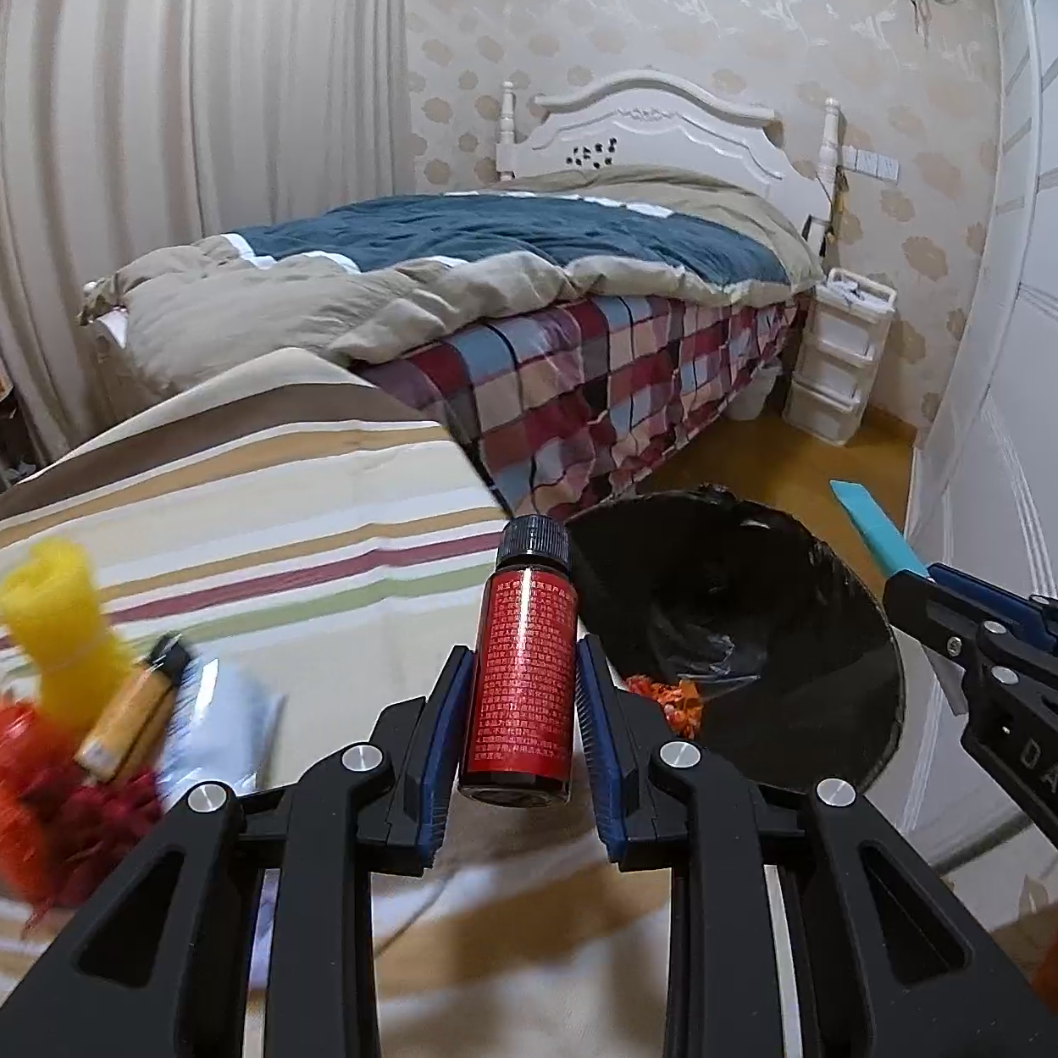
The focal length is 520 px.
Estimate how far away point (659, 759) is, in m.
0.07
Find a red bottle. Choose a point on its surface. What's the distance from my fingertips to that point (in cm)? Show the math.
Where the fingertips would meet: pixel (519, 666), depth: about 13.1 cm
Red bottle: pixel (518, 743), depth: about 9.4 cm
Forward = object depth - fingertip depth = 9.4 - 13.1 = -3.7 cm
Right of the fingertips: about 0.0 cm
Down from the fingertips: about 0.6 cm
Distance = sqrt(forward^2 + right^2 + down^2) = sqrt((-3.7)^2 + 0.0^2 + 0.6^2) = 3.7 cm
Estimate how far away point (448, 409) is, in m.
0.50
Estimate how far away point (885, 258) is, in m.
1.37
